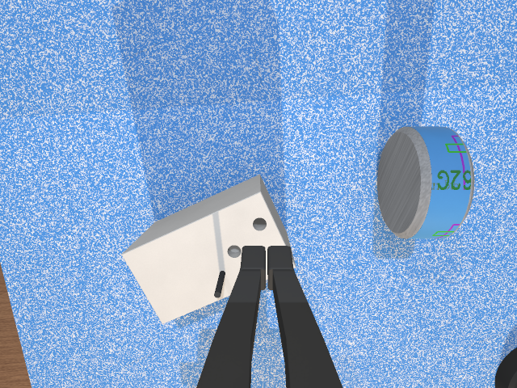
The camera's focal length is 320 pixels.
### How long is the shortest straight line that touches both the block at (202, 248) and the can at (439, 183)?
8.1 centimeters.

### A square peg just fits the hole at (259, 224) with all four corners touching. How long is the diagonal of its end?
0.9 centimeters.

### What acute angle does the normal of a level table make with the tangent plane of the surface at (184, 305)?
90 degrees.

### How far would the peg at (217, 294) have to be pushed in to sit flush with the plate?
3.0 centimeters.

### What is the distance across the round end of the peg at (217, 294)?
0.4 centimeters.

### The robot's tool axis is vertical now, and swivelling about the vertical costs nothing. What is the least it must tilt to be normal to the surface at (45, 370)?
0 degrees.

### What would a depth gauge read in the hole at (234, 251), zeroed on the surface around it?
1.0 centimeters.

